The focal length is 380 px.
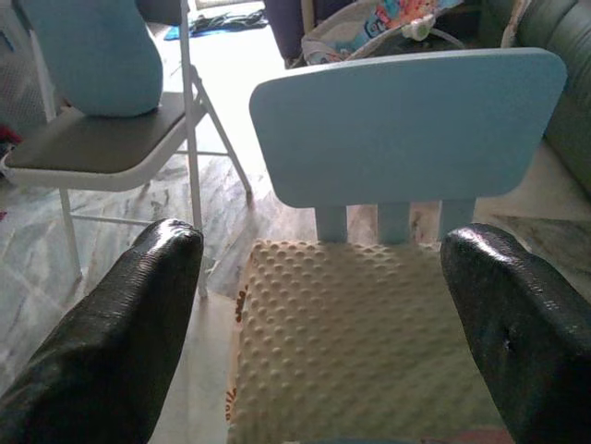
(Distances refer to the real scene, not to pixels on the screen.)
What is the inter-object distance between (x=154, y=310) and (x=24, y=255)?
137.0cm

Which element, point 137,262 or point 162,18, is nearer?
point 137,262

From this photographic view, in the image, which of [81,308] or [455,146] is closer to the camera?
[81,308]

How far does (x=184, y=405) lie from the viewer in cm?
81.5

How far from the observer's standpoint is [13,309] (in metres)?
1.03

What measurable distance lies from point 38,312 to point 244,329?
0.85 meters

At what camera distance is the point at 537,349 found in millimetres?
64

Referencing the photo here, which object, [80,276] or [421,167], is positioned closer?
[421,167]

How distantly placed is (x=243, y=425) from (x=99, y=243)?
951 mm

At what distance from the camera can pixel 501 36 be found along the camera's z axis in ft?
4.34

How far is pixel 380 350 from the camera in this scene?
16.56 inches

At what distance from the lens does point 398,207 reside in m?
0.52

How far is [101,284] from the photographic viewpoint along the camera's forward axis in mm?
69

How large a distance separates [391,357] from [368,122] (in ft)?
0.89

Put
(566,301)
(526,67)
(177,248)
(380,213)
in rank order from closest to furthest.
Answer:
(566,301), (177,248), (526,67), (380,213)

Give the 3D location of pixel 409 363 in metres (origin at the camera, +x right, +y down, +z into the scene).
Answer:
(0.120, 0.156, 0.409)

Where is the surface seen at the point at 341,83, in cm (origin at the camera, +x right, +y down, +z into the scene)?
(4.8, -15.5, 42.9)

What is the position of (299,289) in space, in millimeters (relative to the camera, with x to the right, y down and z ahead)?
(0, 88, 483)

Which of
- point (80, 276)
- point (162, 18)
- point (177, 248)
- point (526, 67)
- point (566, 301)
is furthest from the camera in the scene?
point (80, 276)

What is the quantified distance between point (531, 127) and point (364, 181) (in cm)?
20.7

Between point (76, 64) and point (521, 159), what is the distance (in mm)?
898

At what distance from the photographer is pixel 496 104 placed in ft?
1.43

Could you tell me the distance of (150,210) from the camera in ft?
4.04
